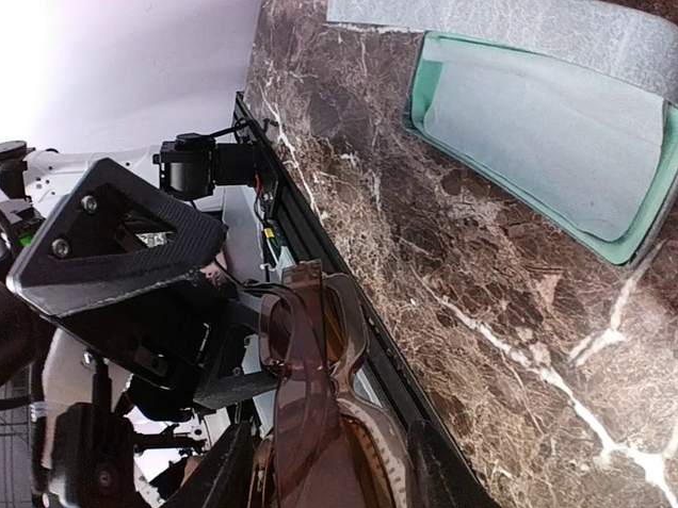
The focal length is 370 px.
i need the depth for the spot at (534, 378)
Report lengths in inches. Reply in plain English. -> From the viewpoint of this photo, the spot at (534, 378) is 6.5 inches away.
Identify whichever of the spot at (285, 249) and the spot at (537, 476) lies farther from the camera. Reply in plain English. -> Measured from the camera, the farther of the spot at (285, 249) and the spot at (537, 476) is the spot at (285, 249).
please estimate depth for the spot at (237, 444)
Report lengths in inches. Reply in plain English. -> The estimated depth of the spot at (237, 444) from the camera is 3.0 inches.
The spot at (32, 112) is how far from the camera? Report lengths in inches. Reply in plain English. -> The distance from the camera to the spot at (32, 112) comes out to 18.3 inches.
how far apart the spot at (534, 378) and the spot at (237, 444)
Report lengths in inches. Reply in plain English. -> As the crow flies, the spot at (534, 378) to the spot at (237, 444) is 6.1 inches.
